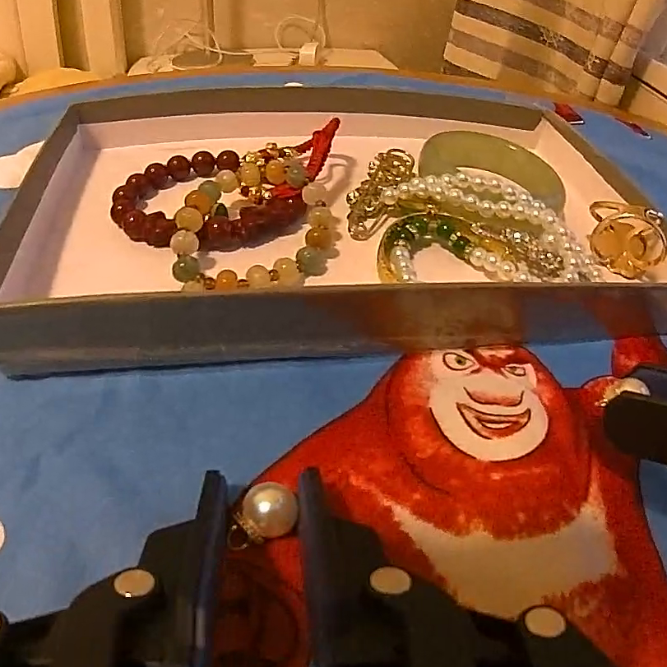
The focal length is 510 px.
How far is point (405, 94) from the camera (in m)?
0.255
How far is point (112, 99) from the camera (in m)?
0.243
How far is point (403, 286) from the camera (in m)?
0.140
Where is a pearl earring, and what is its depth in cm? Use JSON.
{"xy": [270, 511], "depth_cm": 11.9}
